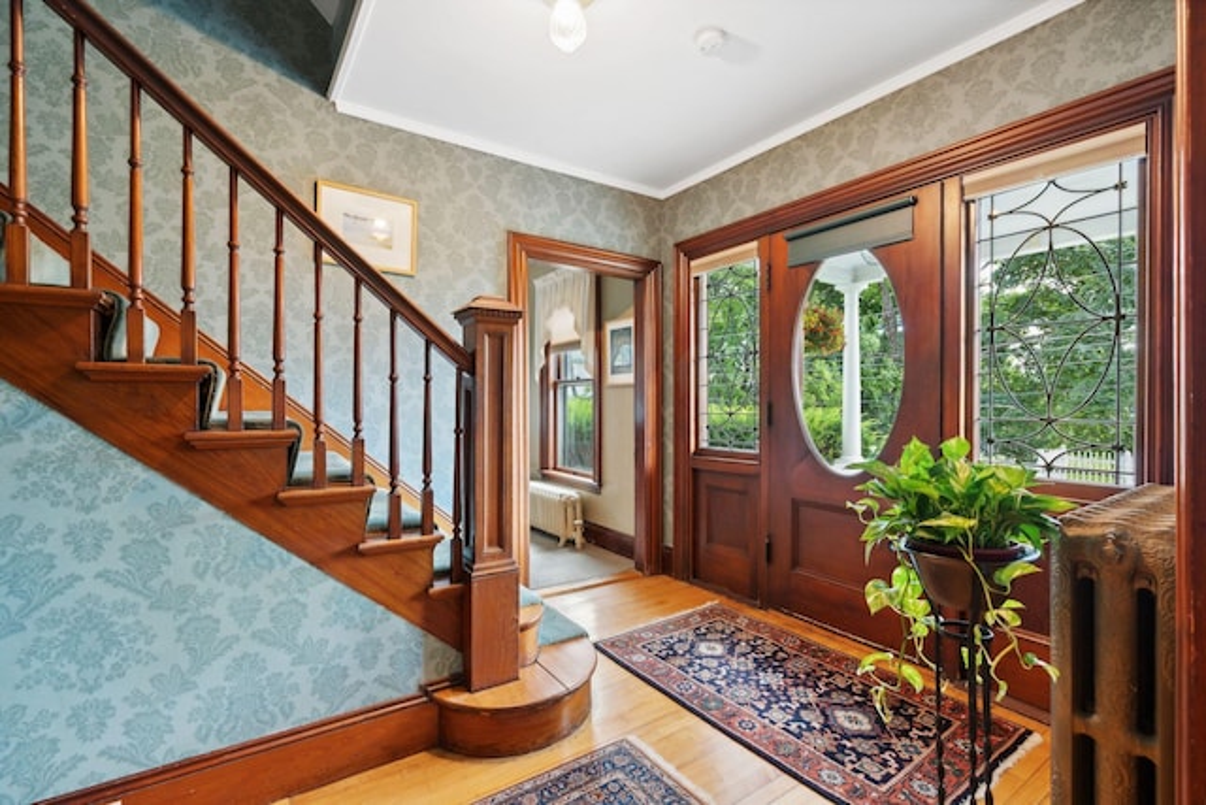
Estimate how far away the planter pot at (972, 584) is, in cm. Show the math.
Edges: (903, 554), (1039, 559)
Physical span ≈ 25.2 cm
Span in the image = √((1039 − 903)² + (559 − 554)²) = 136 px
Focal length ≈ 540 px
Depth = focal length × physical span ÷ span in the image = 540 × 25.2 ÷ 136 = 100.1 cm
